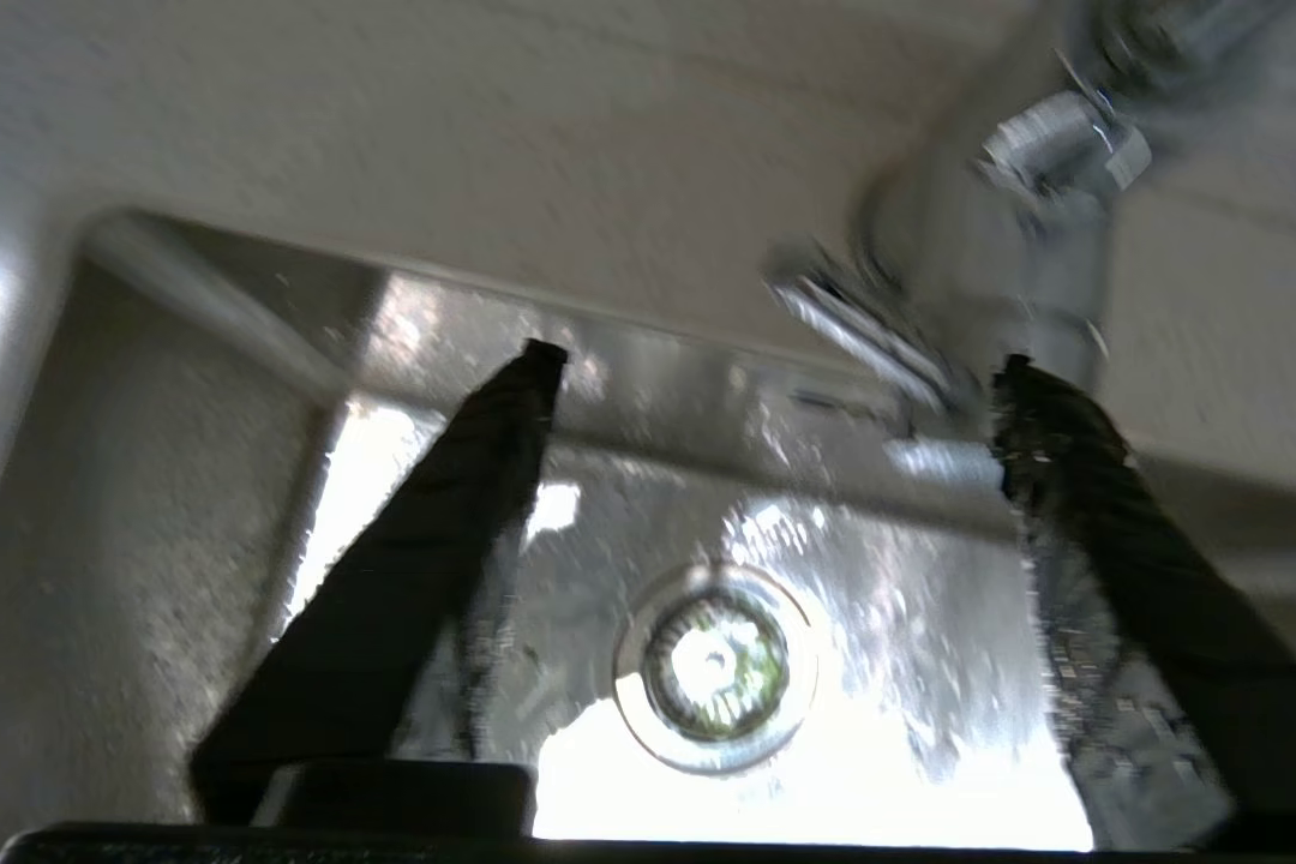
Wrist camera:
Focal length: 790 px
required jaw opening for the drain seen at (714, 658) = 11.6 centimeters.
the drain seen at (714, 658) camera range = 45.8 centimeters.
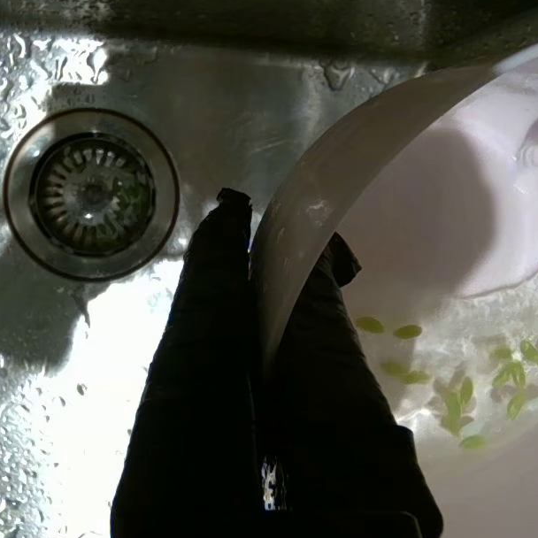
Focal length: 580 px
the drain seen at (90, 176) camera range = 41.5 centimeters.
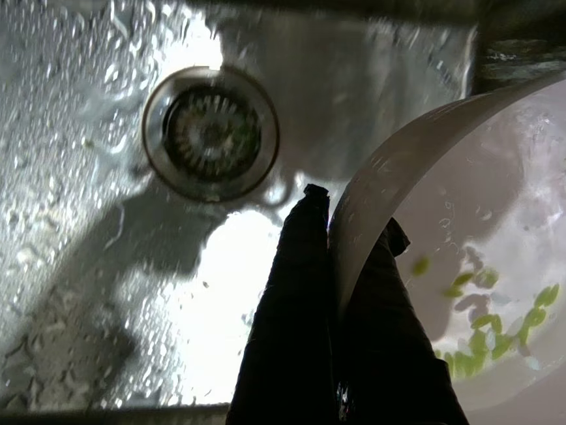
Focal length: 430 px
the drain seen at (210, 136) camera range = 39.5 centimeters.
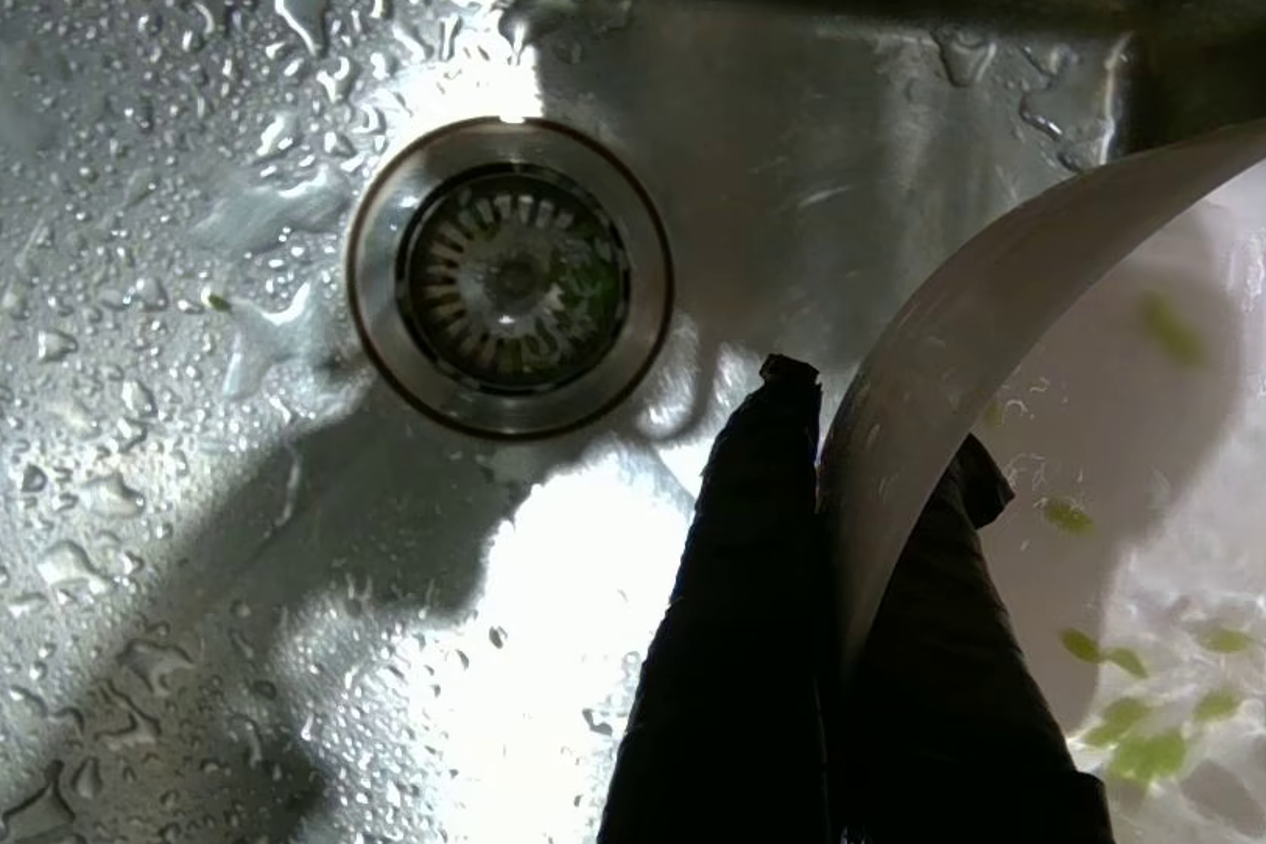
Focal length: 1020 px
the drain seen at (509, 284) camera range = 39.8 centimeters.
